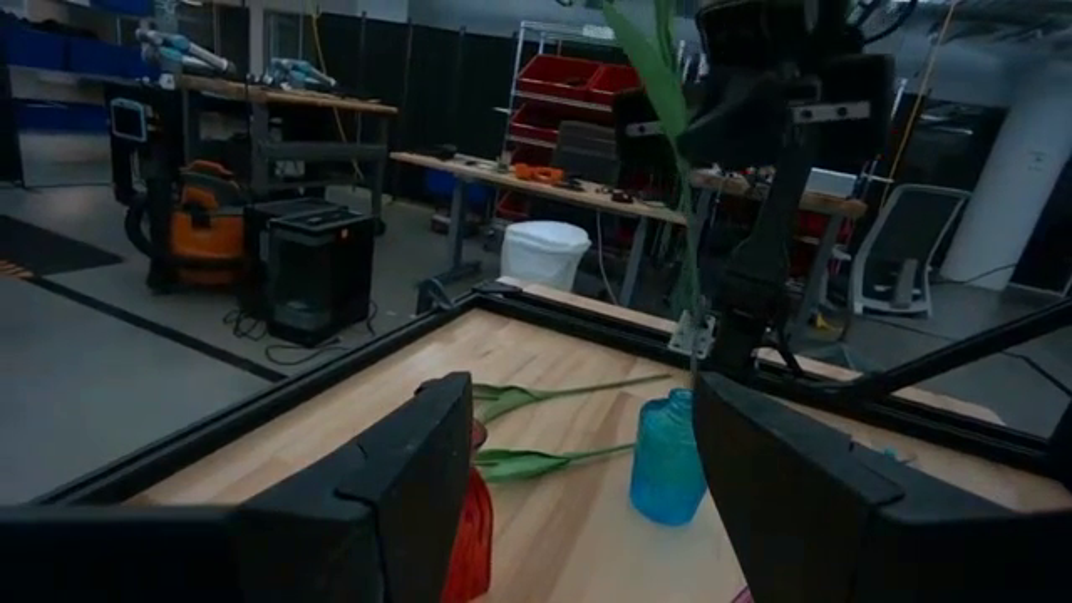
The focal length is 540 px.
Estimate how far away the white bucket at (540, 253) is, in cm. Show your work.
Actual size ≈ 37.1 cm
Edge pixels: (501, 247), (582, 259)
Size in the image = √((582 - 501)² + (259 - 247)²) = 82 px
Distance = focal length · actual size / size in the image = 540 · 37.1 / 82 = 244.3 cm
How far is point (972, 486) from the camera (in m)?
0.544
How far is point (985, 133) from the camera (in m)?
4.410
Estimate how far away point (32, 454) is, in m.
1.499
